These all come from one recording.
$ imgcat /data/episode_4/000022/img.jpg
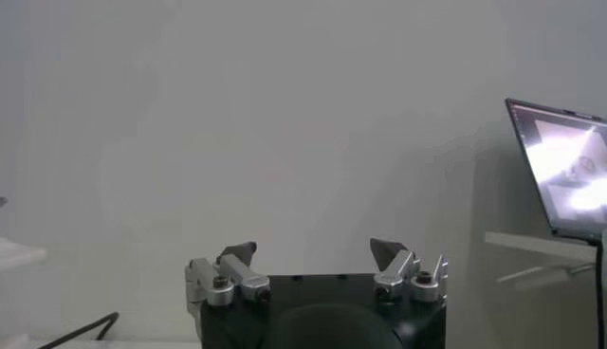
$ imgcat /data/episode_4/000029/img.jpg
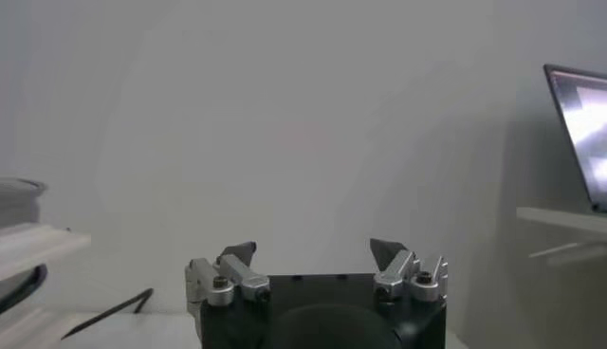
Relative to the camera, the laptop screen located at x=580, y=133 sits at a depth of 488 millimeters.
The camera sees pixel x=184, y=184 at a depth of 511 millimeters.
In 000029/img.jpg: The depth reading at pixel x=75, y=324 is 452 millimeters.
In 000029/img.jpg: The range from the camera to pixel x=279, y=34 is 521 millimeters.
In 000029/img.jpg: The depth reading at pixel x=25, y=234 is 201 millimeters.
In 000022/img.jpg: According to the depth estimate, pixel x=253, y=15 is 548 millimeters from the camera.
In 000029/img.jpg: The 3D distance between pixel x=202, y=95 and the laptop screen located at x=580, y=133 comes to 607 millimeters.
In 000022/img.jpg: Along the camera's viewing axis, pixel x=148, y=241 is 502 millimeters out.
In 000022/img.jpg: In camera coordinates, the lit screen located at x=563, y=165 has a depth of 536 millimeters.
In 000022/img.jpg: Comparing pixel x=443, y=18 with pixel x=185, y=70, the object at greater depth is pixel x=443, y=18.
